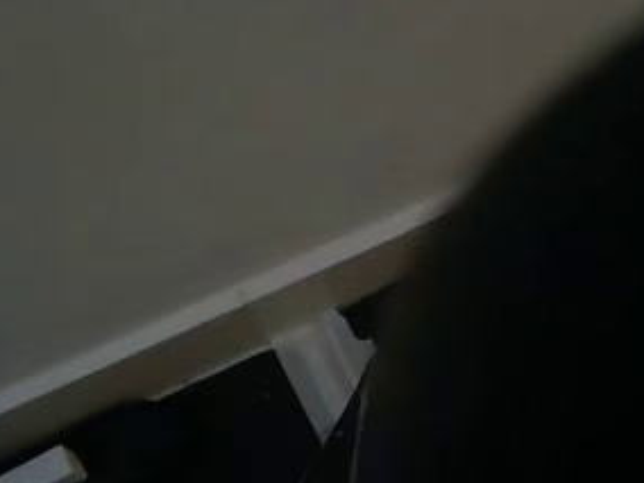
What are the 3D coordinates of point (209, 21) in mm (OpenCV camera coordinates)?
(-54, -107, 454)

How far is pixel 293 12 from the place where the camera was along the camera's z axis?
473mm

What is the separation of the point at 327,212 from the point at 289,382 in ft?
0.474

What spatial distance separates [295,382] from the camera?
2.303 feet

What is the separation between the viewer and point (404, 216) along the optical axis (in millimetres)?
680

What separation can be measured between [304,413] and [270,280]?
0.107 metres

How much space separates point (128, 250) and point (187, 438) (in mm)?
171

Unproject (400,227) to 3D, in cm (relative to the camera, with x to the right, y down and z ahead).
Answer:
(5.9, -1.0, 68.1)

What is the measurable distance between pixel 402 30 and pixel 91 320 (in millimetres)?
274

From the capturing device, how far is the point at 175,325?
65.1 centimetres

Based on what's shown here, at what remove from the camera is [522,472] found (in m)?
0.074

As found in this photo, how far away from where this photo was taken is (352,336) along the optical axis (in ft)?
2.346

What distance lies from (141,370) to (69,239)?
6.07 inches

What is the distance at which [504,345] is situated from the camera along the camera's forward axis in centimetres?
8.3

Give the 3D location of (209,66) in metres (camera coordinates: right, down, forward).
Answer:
(-0.056, -0.090, 0.479)

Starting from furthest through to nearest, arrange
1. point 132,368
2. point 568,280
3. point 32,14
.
point 132,368
point 32,14
point 568,280

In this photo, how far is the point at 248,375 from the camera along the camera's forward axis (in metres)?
0.707

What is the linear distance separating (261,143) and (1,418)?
0.255 meters

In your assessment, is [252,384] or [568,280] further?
[252,384]

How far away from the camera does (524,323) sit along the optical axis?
0.277ft

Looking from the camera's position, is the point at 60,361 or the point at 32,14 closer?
the point at 32,14

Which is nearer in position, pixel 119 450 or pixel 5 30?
pixel 5 30

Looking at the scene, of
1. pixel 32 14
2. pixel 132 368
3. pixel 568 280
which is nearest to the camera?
pixel 568 280
